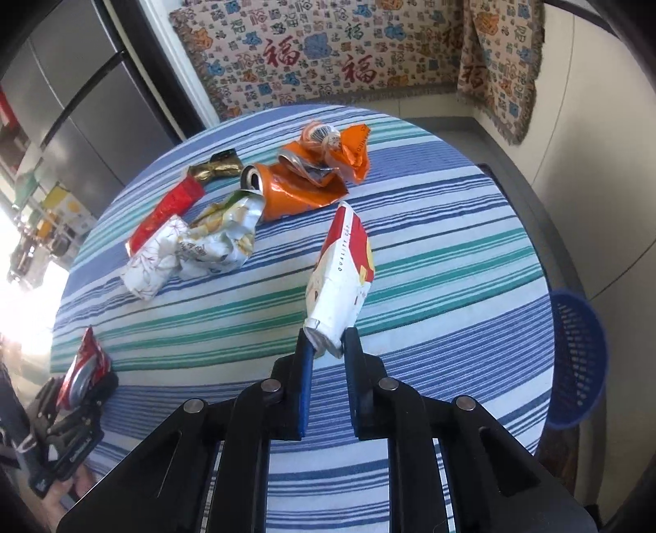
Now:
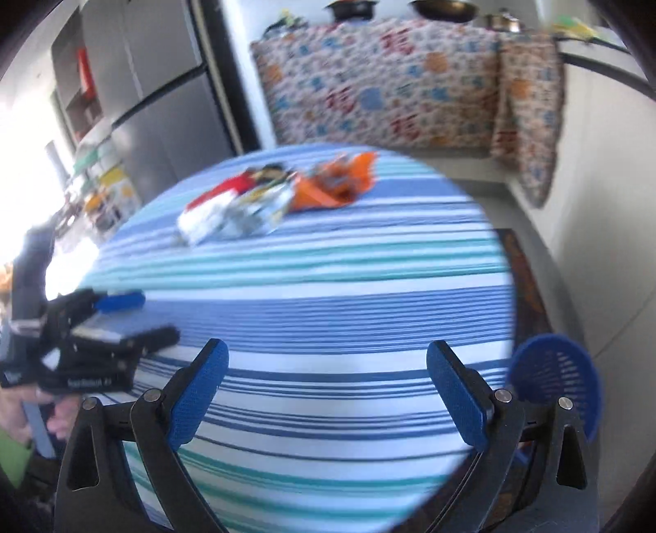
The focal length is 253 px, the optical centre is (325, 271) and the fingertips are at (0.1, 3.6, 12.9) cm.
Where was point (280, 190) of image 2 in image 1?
[244, 205]
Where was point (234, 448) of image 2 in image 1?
out of view
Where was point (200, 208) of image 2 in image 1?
[144, 253]
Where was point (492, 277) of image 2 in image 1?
[538, 286]
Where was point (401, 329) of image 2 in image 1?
[455, 386]
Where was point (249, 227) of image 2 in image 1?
[215, 266]
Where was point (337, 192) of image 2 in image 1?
[321, 186]
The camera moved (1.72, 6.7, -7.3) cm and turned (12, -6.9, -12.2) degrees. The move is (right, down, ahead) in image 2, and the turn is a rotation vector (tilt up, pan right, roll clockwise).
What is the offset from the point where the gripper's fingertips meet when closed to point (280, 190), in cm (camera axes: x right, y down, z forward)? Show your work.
Same point in image 1: (244, 205)
Lens distortion: small
Corrected for the turn = (244, 205) rotated by (-12, 6.9, 12.2) degrees = (288, 249)
Disparity in y = 249 − 190 = 59 px
Pixels from centre = 249 − 271 = -22 px
Depth = (focal length × move down − pixels from centre × move ahead) / disparity = (253 × 6.7 − (-22) × (-7.3)) / 59 = (1695.1 − 160.6) / 59 = 1534.5 / 59 = 26.0 cm
Right of the camera ≈ -5.0 cm
Down from the camera ≈ -8.8 cm
From the fingertips = (right, down, depth) − fingertips = (-5.0, -8.8, 26.0) − (0.1, 3.6, 12.9) = (-5.1, -12.4, 13.1) cm
Between the fingers? no
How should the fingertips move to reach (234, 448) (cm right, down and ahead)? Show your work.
Same point in image 1: out of view, so can't triangulate
Depth ≈ 12.3 cm
Right of the camera ≈ -5.8 cm
Down from the camera ≈ 11.2 cm
From the fingertips = (right, down, depth) − fingertips = (-5.8, 11.2, 12.3) − (0.1, 3.6, 12.9) = (-5.9, 7.6, -0.6) cm
Between the fingers? no
